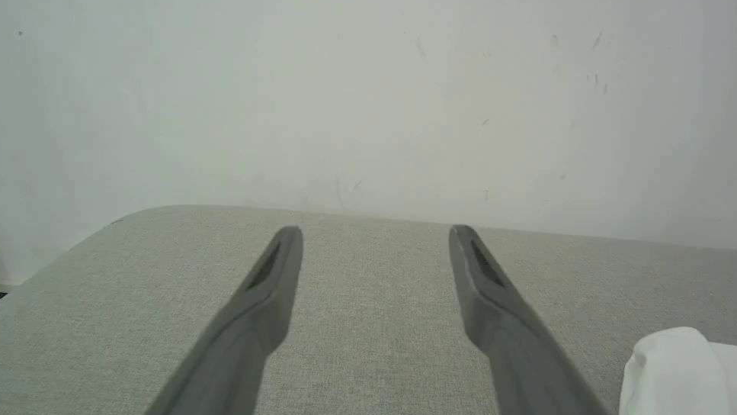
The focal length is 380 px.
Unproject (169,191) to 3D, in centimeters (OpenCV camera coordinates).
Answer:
(-36.1, -2.8, 69.6)

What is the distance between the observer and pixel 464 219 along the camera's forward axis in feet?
2.166

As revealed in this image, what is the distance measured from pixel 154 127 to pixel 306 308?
1.605 feet

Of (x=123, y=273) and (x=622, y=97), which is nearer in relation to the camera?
(x=123, y=273)

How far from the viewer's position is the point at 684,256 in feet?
1.487

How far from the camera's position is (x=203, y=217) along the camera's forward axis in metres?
0.523

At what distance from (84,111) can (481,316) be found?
77.3 centimetres

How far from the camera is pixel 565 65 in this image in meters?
0.539

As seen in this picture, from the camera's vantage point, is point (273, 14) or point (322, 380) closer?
point (322, 380)

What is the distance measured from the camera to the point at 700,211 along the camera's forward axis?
2.056 feet

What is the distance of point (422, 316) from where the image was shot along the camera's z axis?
1.058 ft

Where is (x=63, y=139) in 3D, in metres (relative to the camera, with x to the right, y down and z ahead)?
(-0.536, -0.118, 0.664)

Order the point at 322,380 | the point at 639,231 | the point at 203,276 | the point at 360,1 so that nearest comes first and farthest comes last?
the point at 322,380 → the point at 203,276 → the point at 360,1 → the point at 639,231

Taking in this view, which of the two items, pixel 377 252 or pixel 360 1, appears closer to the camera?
pixel 377 252

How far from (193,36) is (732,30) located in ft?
2.667

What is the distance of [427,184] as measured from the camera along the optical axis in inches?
25.46

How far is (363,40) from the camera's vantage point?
21.57 inches

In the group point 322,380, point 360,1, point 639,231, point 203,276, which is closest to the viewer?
point 322,380

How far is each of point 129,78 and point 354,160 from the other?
38.5 cm

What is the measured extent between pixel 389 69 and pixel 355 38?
0.222 feet

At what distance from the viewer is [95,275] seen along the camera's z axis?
39.0cm

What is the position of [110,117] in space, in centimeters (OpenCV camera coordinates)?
(-43.7, -15.2, 63.8)

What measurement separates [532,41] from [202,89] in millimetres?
519
